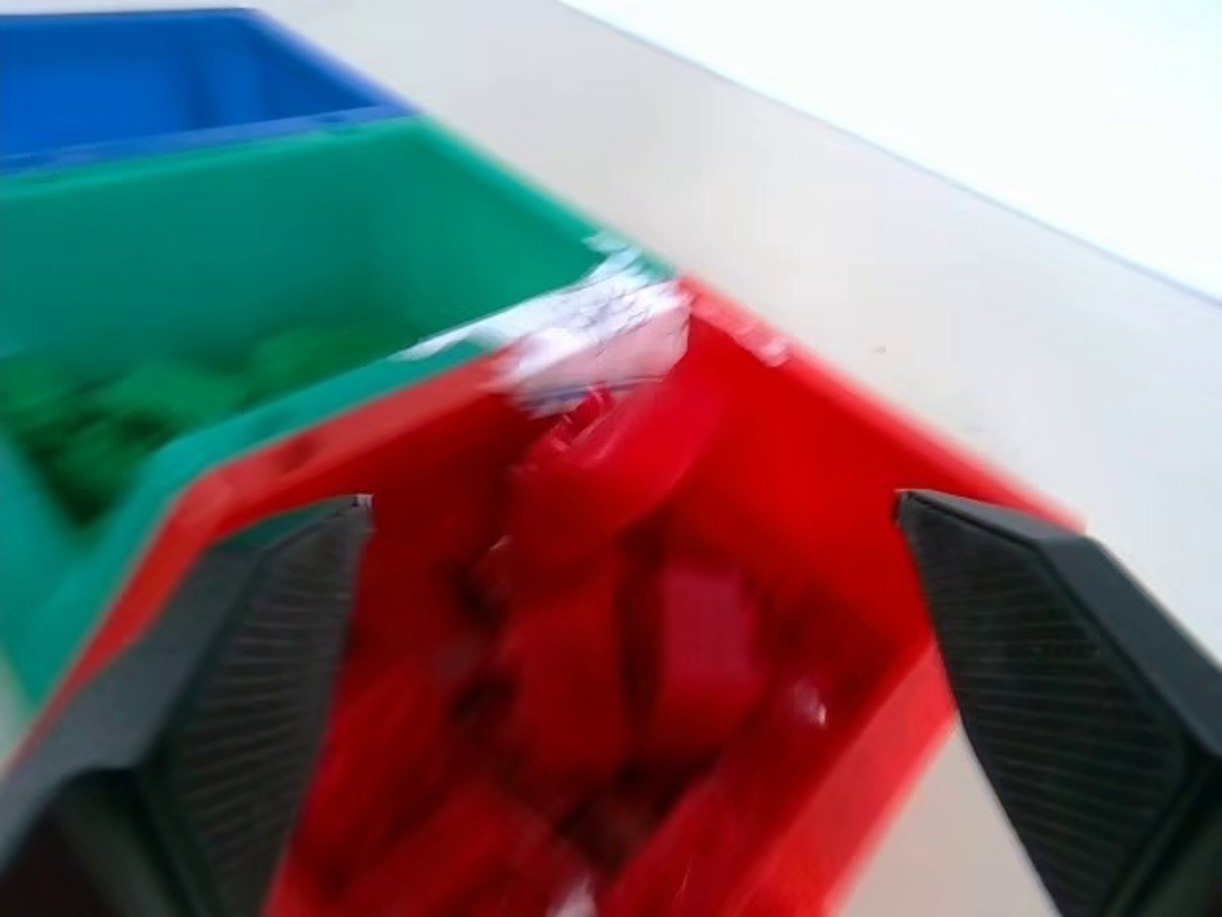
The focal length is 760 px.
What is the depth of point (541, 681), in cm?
16.2
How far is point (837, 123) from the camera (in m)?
0.560
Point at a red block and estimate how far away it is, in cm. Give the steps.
Location: (697, 612)
Edges: (639, 662), (757, 656)
Apparent size = sqrt((757 - 639)^2 + (662 - 656)^2) = 118 px
True size: about 2.7 cm
Distance = focal length * true size / apparent size = 760 * 2.7 / 118 = 17.4 cm
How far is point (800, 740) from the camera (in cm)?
16.7
